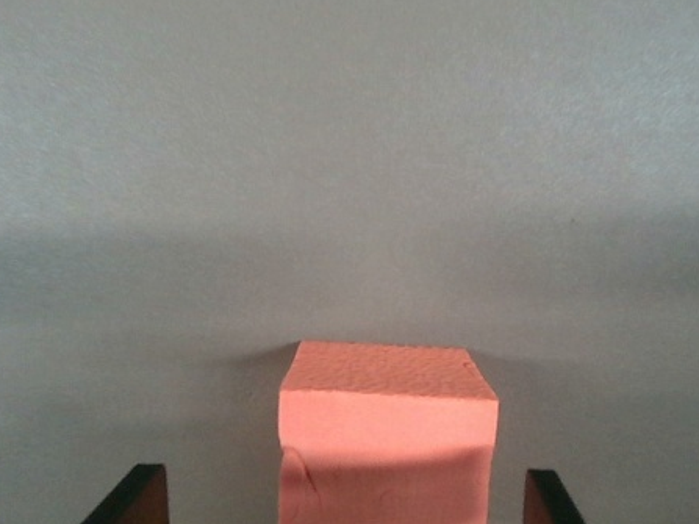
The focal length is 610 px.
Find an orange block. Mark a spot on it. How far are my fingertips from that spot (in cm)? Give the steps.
Where the fingertips would meet: pixel (346, 503), depth ≈ 16.4 cm
Orange block: pixel (388, 427), depth ≈ 15.9 cm
Ahead = object depth - fingertip depth = 15.9 - 16.4 = -0.5 cm
Right of the fingertips ≈ 1.1 cm
Down from the fingertips ≈ -2.2 cm
Distance = √(ahead² + right² + down²) = √((-0.5)² + 1.1² + (-2.2)²) = 2.5 cm
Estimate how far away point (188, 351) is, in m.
0.211
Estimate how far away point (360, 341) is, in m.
0.212
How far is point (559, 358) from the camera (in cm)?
21.5
